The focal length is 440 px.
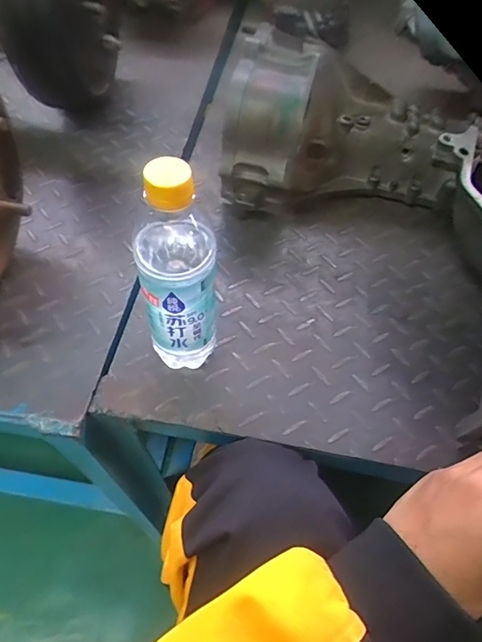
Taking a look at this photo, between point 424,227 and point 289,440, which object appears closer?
point 289,440

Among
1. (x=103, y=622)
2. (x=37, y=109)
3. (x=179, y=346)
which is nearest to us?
(x=179, y=346)

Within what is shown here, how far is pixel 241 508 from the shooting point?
298mm

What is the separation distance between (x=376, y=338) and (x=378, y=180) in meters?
0.225

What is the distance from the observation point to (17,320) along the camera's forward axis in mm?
449

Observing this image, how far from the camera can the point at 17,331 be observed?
1.450ft

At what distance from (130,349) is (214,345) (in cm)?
8.3

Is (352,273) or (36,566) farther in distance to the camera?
(36,566)

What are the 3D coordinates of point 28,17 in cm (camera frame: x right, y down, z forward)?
(-24.1, -34.4, 49.3)

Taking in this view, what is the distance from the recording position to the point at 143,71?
0.727m

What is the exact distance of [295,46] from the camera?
19.11 inches

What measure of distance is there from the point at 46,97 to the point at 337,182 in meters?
0.395

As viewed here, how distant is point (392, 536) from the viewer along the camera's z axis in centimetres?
25.8

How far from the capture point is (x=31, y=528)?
0.939 metres

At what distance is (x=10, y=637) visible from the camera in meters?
0.848

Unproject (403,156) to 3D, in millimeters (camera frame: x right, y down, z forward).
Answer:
(205, -206, 549)

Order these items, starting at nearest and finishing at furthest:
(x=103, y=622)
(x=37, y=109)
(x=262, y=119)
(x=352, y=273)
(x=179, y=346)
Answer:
1. (x=179, y=346)
2. (x=262, y=119)
3. (x=352, y=273)
4. (x=37, y=109)
5. (x=103, y=622)

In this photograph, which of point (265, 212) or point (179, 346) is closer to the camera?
point (179, 346)

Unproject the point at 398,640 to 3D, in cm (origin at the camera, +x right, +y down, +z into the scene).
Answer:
(8.4, 17.1, 23.3)

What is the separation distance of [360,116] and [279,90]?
0.496 feet

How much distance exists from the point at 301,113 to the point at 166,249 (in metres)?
0.248

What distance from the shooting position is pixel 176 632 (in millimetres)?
255

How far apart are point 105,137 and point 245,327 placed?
373 mm
